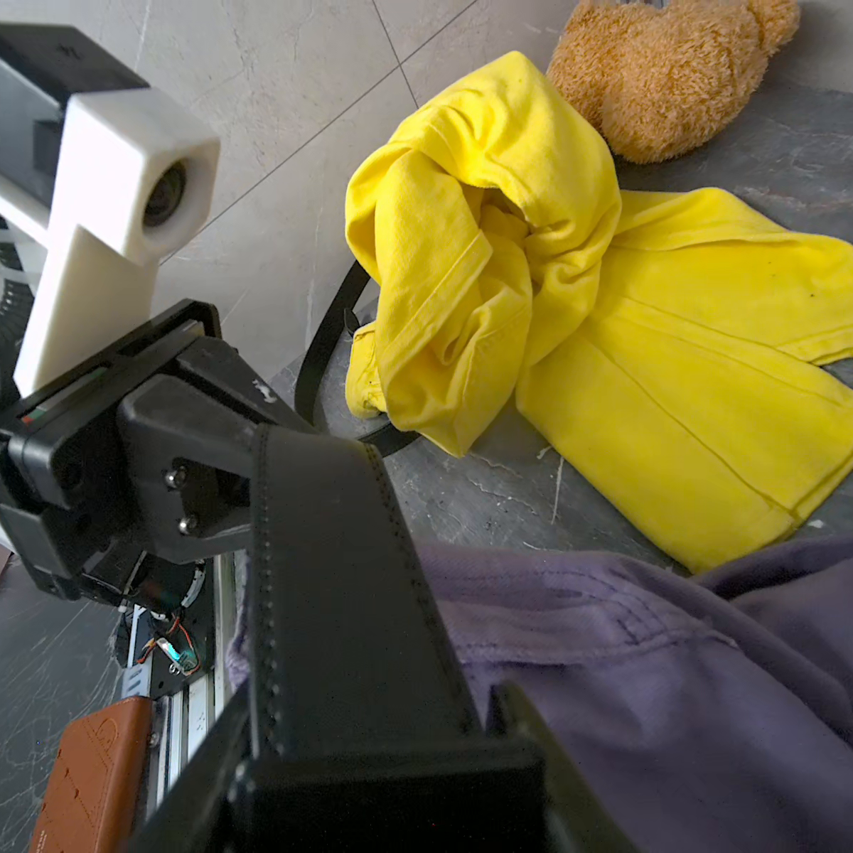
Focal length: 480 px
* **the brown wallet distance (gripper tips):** 42.6 centimeters
